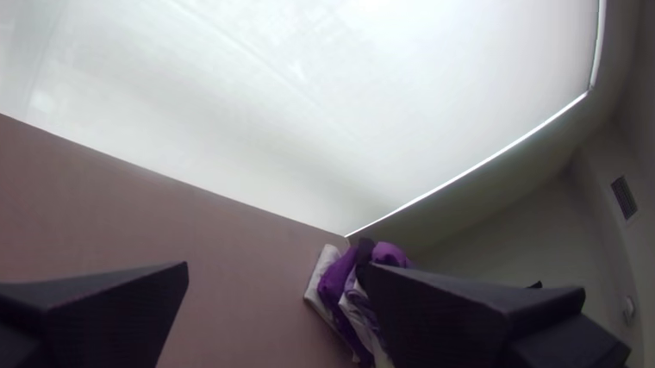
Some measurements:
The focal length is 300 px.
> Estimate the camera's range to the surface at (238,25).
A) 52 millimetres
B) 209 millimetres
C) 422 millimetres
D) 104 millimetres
C
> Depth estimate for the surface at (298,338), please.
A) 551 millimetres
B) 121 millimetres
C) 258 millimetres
A
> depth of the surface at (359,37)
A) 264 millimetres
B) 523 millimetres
B
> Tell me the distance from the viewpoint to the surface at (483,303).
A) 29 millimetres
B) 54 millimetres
B
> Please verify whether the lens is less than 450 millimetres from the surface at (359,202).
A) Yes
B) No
B
